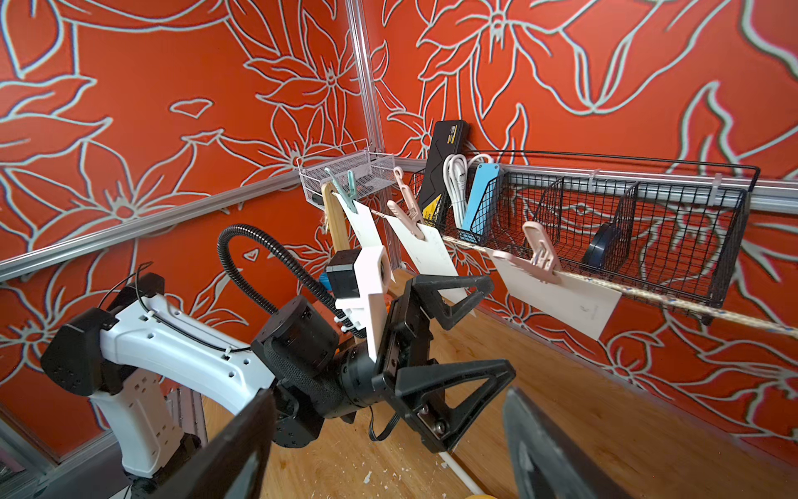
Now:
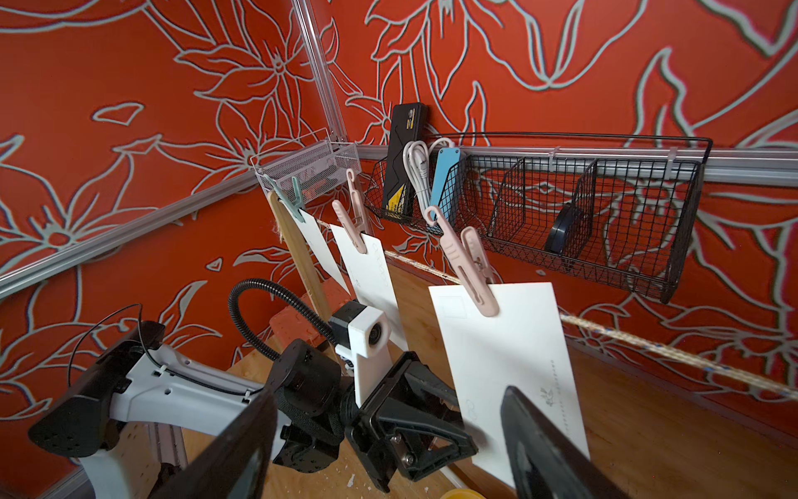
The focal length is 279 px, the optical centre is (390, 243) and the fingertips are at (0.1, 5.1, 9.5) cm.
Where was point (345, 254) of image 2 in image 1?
[403, 238]
